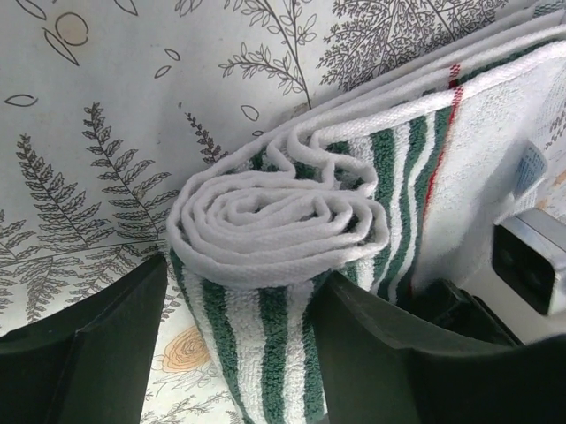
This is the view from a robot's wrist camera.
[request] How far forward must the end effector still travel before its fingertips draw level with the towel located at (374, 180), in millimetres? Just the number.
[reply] 13
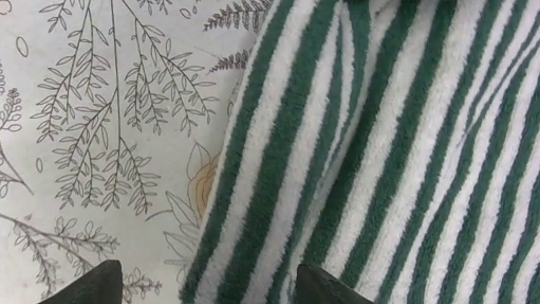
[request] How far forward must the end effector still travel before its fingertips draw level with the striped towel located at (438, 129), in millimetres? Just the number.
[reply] 77
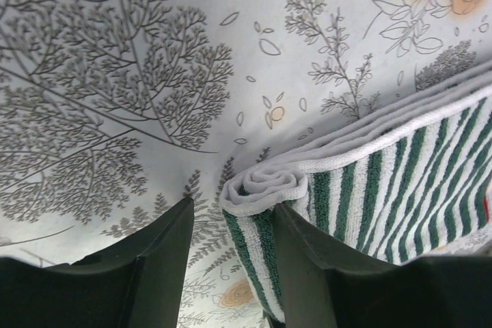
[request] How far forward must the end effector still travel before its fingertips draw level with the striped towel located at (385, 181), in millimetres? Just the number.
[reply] 27
